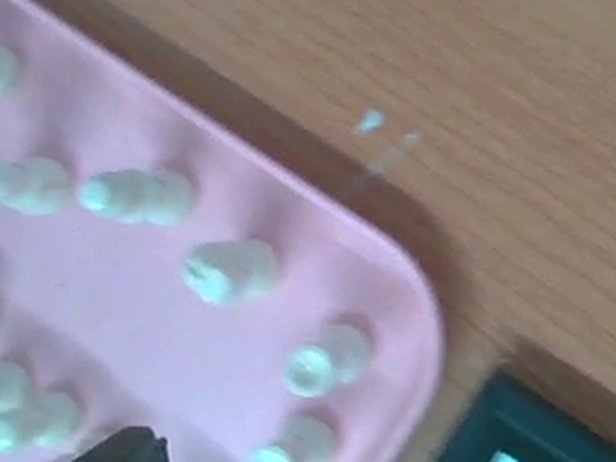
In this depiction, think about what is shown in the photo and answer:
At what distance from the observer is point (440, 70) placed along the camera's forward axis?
24.3 cm

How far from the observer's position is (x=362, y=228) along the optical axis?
238 mm

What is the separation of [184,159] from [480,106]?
3.52 inches

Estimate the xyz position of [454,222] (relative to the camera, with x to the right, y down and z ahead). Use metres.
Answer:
(0.041, -0.003, 0.242)

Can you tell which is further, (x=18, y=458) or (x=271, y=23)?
(x=18, y=458)

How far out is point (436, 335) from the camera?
23.0 centimetres

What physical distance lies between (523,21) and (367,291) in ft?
0.286

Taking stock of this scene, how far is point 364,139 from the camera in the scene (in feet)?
0.821

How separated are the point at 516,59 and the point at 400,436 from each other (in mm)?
107

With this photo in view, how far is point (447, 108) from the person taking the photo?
24.2cm

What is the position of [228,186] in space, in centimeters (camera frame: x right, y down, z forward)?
(-2.2, -1.3, 26.1)

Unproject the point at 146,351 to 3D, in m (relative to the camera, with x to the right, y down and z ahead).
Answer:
(-0.047, 0.035, 0.270)

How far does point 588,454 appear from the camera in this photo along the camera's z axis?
0.709 feet

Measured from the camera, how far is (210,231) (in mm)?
263

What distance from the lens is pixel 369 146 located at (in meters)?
0.250

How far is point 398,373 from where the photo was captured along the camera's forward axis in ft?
0.800

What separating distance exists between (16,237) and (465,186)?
0.140 metres

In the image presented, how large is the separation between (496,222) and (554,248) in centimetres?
1.7

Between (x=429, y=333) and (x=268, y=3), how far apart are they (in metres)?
0.108
